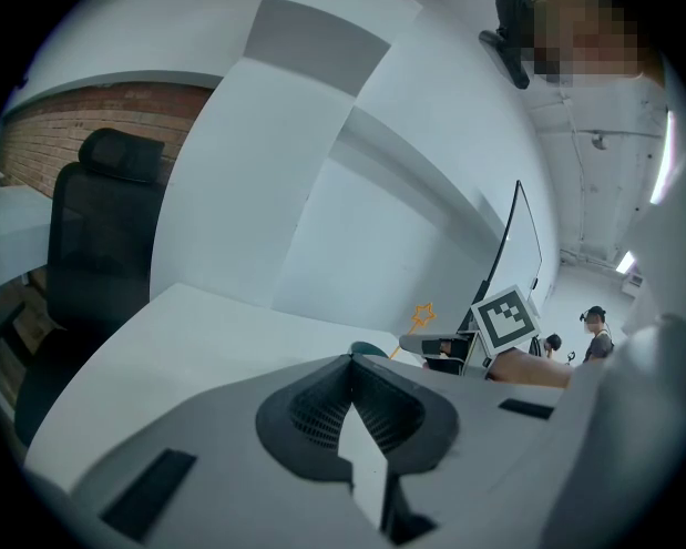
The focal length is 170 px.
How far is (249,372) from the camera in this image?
25.9 cm

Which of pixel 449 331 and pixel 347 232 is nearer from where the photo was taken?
pixel 347 232

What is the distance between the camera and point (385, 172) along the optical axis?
0.652 m

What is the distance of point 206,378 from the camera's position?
0.202 metres

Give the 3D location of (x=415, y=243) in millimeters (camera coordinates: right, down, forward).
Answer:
(369, -160, 807)

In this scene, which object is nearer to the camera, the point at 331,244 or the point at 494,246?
the point at 331,244

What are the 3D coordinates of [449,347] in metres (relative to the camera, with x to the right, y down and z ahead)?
(0.140, 0.097, 0.188)

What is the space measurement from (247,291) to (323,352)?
0.279 metres

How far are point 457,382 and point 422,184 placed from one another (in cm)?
89.8

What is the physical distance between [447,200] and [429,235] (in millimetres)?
219

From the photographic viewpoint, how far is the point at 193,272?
1.275 ft

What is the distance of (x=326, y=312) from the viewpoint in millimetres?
764

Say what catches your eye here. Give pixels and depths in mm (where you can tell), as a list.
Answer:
- black office chair (96, 248)
- star (423, 315): 978 mm

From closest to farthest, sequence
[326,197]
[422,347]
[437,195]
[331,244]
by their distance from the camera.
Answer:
[422,347] → [326,197] → [331,244] → [437,195]

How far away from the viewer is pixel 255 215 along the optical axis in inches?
15.98

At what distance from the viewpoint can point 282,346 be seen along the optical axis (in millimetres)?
364

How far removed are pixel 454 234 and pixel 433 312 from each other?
0.519 meters

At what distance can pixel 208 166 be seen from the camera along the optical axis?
1.073 feet
